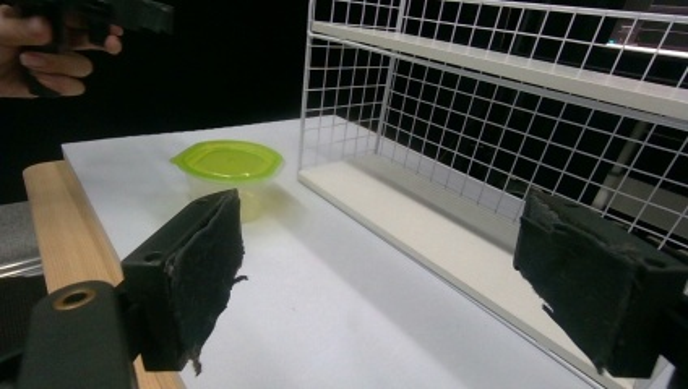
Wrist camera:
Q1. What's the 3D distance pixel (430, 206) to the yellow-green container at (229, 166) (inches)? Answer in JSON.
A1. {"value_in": 9.6}

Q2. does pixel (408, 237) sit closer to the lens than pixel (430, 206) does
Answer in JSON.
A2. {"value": true}

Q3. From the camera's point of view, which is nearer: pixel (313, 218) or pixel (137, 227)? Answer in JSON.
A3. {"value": "pixel (137, 227)"}

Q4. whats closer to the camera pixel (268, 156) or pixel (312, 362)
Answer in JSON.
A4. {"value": "pixel (312, 362)"}

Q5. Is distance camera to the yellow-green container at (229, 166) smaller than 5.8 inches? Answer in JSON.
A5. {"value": false}

